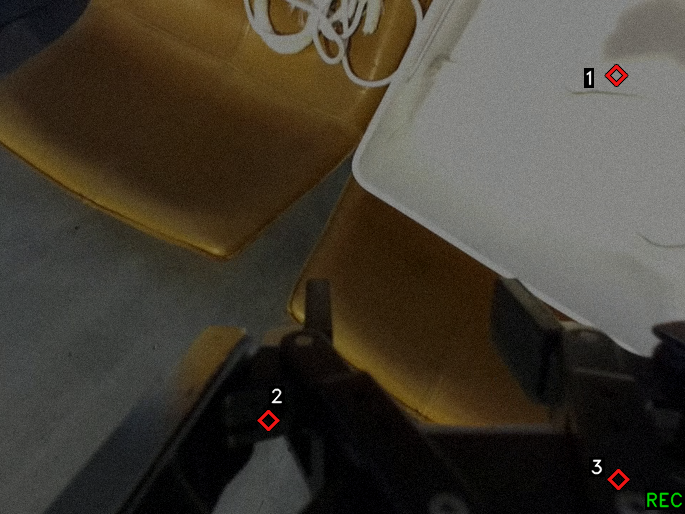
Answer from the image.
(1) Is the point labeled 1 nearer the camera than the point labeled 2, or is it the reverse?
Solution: point labeled 2
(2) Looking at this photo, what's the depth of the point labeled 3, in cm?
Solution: 7.5
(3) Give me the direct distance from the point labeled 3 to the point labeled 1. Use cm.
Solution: 56.2
